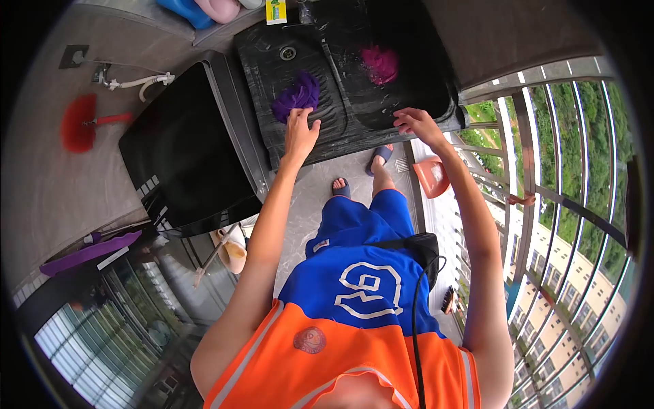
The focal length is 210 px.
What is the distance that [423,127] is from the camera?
14.24 inches

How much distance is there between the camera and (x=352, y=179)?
1.44 metres

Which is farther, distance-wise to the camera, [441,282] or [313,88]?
[441,282]

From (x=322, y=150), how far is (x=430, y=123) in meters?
0.34

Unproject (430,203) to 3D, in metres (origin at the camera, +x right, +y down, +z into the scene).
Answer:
(0.755, -0.035, 1.305)

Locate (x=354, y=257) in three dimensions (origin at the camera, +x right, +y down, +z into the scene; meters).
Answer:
(0.072, 0.105, 0.436)

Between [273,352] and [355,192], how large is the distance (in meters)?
1.32

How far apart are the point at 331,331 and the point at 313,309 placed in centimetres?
5.4

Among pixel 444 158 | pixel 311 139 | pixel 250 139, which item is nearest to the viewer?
pixel 444 158

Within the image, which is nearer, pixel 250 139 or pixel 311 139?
pixel 311 139

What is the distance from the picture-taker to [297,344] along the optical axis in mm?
198

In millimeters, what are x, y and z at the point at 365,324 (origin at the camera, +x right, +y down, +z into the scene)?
(60, 153, 242)

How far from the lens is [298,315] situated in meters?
0.24

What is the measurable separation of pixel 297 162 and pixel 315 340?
337 millimetres

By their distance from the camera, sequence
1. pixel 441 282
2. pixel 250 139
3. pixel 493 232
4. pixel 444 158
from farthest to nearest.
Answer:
pixel 441 282, pixel 250 139, pixel 444 158, pixel 493 232

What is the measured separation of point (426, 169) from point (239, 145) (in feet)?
3.76

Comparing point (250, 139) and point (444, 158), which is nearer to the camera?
point (444, 158)

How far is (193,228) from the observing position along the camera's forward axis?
96.8 cm

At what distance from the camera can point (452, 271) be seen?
4.731 feet

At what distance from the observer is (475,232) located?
0.30 meters

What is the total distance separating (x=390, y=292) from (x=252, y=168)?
479mm

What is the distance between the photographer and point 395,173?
1375 mm

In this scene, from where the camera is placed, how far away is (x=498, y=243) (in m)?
0.28
